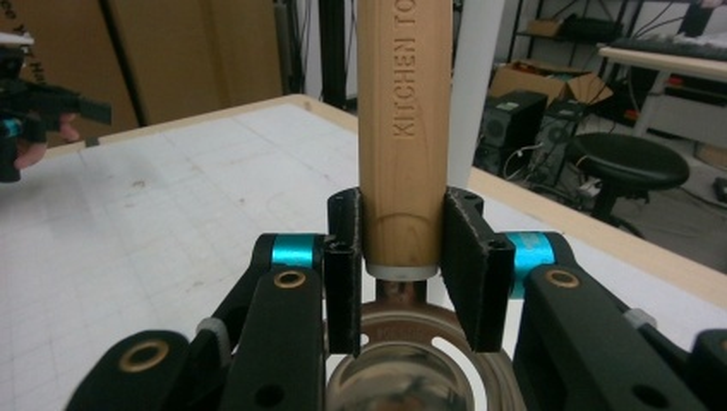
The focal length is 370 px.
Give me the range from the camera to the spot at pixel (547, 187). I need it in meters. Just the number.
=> 1.7
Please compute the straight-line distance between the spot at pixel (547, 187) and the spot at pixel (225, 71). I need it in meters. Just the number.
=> 1.7
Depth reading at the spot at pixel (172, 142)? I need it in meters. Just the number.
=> 0.6
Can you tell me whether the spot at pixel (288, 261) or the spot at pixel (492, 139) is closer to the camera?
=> spot at pixel (288, 261)
